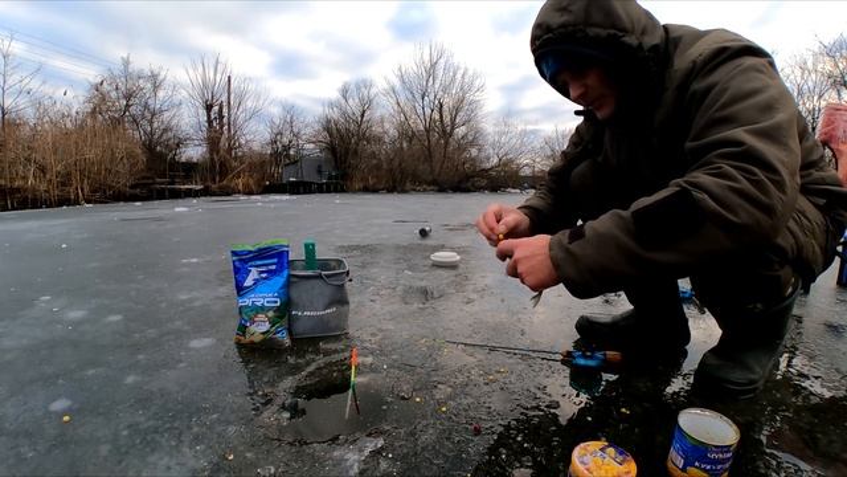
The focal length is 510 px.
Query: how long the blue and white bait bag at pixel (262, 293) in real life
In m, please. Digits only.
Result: 0.24
